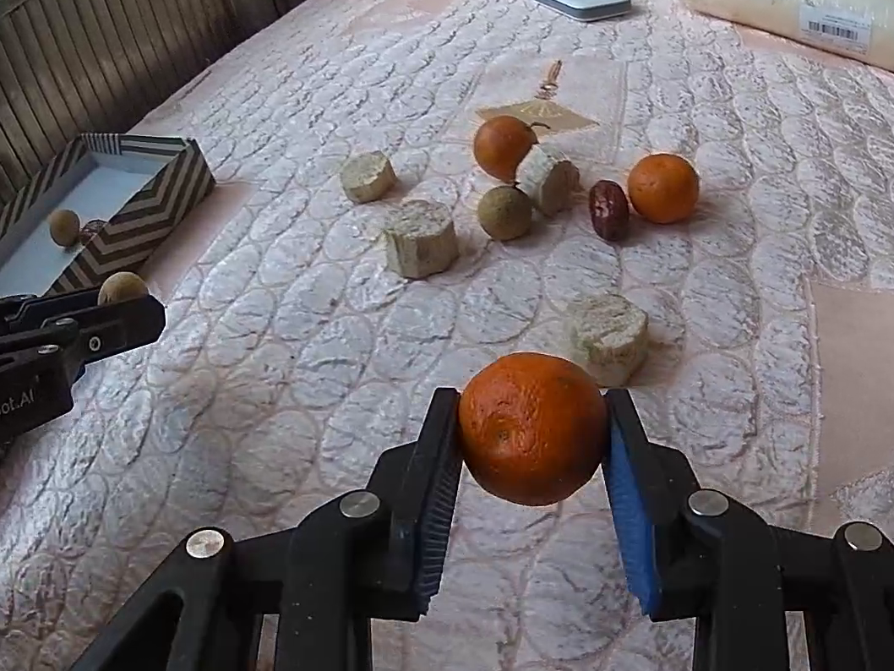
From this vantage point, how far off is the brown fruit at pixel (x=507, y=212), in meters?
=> 0.22 meters
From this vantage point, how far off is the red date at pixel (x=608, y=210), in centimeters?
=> 22 centimeters
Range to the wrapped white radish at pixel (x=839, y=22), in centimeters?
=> 31 centimeters
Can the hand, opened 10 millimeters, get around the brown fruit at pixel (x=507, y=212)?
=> No
